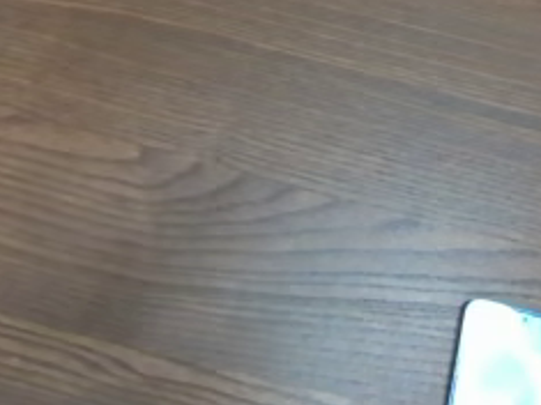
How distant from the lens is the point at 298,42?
1.683 ft

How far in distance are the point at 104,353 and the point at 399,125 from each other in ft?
0.782

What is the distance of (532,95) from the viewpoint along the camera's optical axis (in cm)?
51.5

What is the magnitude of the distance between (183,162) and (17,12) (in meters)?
0.156

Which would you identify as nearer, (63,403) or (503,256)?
(63,403)

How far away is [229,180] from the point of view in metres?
0.490

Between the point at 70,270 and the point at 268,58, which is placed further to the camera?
the point at 268,58

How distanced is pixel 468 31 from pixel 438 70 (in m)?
0.039

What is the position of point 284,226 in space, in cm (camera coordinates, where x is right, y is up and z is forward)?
(0.9, -1.5, 48.7)

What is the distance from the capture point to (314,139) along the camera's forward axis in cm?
49.9

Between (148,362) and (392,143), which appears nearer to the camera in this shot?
(148,362)

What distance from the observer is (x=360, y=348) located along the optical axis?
474 millimetres

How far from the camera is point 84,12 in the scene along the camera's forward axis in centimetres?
50.8

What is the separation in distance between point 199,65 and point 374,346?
0.216 metres

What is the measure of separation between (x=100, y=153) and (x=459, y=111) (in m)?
0.243

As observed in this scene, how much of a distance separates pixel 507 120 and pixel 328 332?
19.0cm

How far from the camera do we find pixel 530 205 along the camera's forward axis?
498 millimetres

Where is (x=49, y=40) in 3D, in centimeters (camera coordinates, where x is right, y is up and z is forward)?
(-15.0, 11.0, 50.3)

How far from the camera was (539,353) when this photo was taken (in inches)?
18.55

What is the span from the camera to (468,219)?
49.4 cm

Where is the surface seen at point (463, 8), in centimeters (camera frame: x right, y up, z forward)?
(14.0, 14.0, 52.6)
